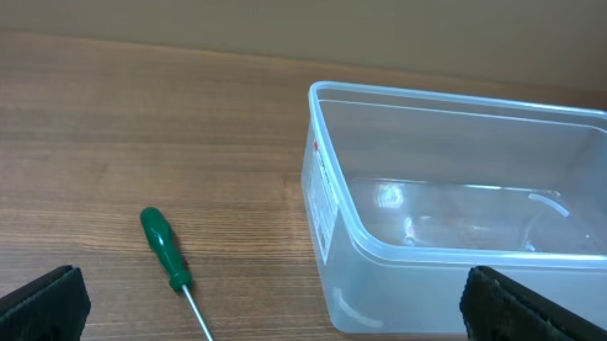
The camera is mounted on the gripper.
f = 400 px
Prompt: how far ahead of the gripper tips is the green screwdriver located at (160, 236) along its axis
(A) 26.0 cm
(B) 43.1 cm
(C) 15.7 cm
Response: C

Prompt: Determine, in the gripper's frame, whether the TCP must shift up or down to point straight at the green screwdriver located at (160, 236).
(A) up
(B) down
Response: B

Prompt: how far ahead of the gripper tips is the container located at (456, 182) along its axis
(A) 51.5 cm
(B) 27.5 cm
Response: B

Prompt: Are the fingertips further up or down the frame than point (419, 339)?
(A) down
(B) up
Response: B

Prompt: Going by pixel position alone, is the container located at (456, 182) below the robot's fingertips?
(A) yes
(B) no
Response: B

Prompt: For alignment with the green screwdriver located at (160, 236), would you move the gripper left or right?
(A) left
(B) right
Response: A

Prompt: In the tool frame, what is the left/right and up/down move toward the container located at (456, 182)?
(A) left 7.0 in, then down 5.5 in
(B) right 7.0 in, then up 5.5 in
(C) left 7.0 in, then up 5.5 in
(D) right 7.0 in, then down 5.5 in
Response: D

